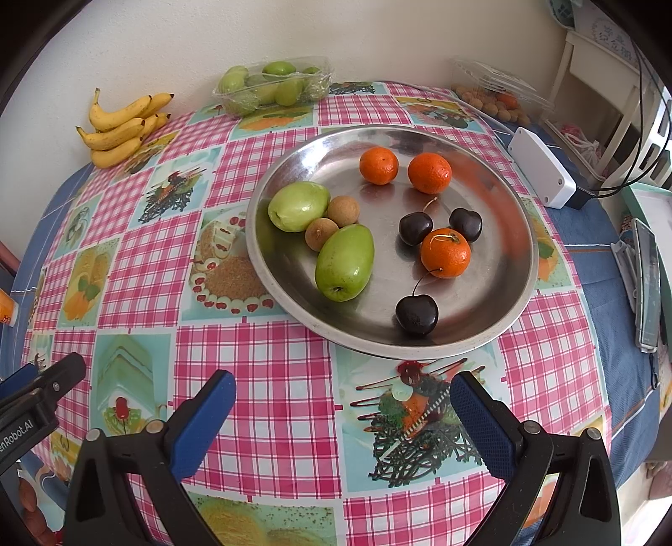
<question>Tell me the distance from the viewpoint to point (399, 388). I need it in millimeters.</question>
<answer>156</answer>
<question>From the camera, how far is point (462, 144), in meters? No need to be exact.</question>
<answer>0.27</answer>
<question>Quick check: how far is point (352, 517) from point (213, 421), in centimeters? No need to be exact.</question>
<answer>12</answer>
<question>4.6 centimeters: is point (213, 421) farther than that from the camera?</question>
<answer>Yes</answer>
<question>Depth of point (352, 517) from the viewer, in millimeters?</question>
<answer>120</answer>
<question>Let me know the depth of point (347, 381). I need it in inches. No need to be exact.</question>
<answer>6</answer>
